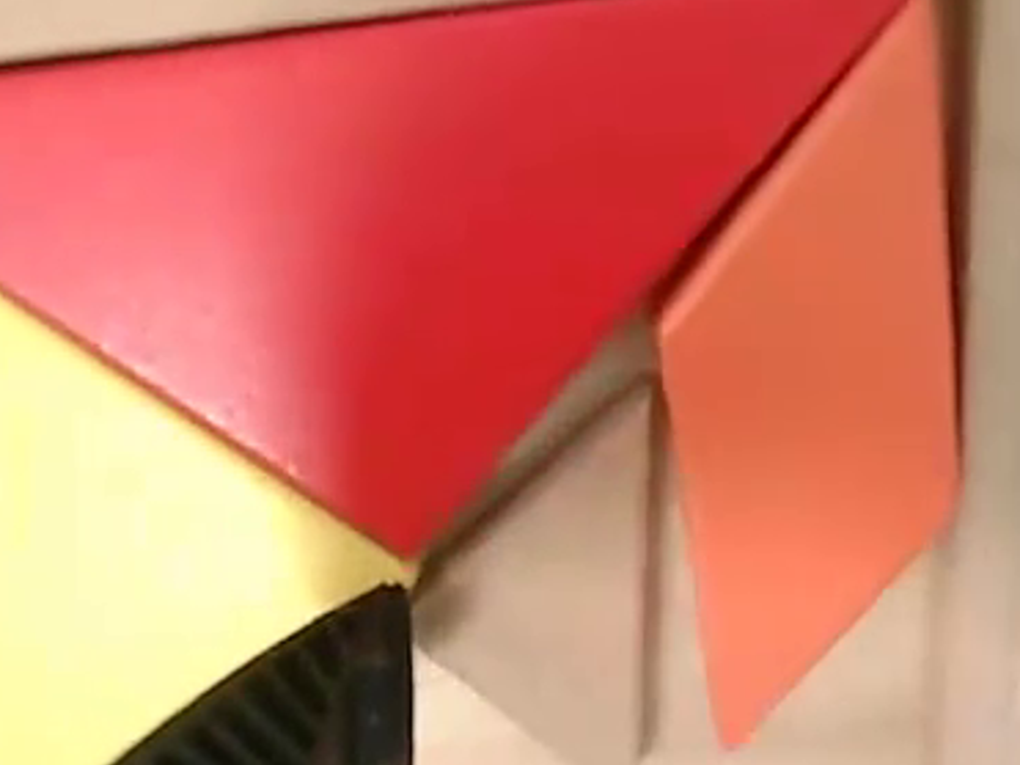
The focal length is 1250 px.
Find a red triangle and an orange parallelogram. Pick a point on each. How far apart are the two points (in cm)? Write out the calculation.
Red triangle: at (353, 243), depth ~ 10.8 cm
Orange parallelogram: at (817, 383), depth ~ 11.4 cm
Gap in the image plane ~ 4.4 cm
Depth gap = 11.4 - 10.8 = 0.6 cm
Distance = sqrt(gap in the image plane**2 + depth gap**2) = sqrt(4.4**2 + 0.6**2) = 4.4 cm
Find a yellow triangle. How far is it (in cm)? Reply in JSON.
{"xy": [50, 521], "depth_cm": 12.7}
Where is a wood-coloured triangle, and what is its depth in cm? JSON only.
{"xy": [570, 604], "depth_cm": 13.0}
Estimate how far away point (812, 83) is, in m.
0.101
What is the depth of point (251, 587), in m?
0.128
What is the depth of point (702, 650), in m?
0.136
